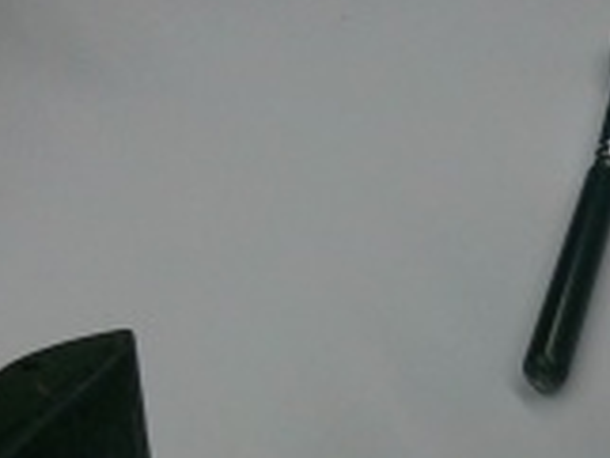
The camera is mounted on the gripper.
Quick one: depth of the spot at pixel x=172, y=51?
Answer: about 325 mm
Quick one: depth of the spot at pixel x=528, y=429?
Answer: about 190 mm
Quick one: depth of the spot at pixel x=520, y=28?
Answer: about 300 mm
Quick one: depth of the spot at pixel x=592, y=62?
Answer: about 280 mm
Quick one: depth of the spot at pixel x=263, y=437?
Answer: about 204 mm
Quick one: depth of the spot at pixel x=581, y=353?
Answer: about 201 mm
